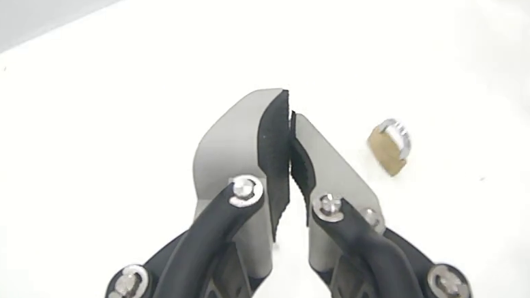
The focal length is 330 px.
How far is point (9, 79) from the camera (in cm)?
34.7
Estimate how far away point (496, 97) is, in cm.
37.9
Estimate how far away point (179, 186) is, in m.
0.306
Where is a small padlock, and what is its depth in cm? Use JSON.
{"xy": [389, 149], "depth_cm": 30.2}
